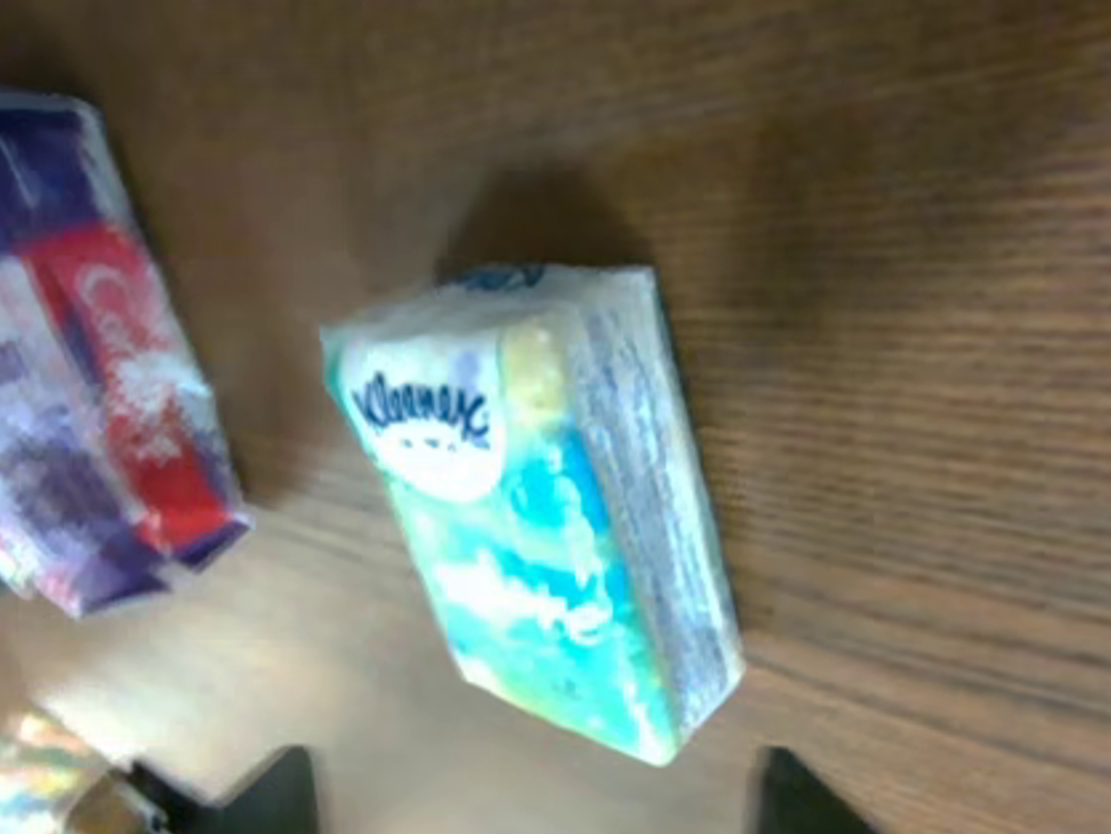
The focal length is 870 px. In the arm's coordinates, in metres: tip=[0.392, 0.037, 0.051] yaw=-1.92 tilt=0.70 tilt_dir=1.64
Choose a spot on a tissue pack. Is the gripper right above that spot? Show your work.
Tissue pack: at (534, 507)
Going straight down, the gripper lands at: (766, 508)
Offset right in the image: about -0.024 m
Offset up in the image: about 0.007 m
Image right, in the arm's axes = (cos(yaw), sin(yaw)) = (cos(-1.92), sin(-1.92)) = (-0.342, -0.940)
Image up, in the arm's axes = (-sin(yaw), cos(yaw)) = (0.940, -0.342)
Move = offset right * image right + offset up * image up = -0.024 * (-0.342, -0.940) + 0.007 * (0.940, -0.342) = (0.015, 0.020) m
New position = tip + move = (0.392, 0.037) + (0.015, 0.020) = (0.407, 0.057) m
Length of the move = sqrt(0.015^2 + 0.020^2) = 0.025 m
Lined up (within 0.02 m)? 0.025 >= 0.02, so no
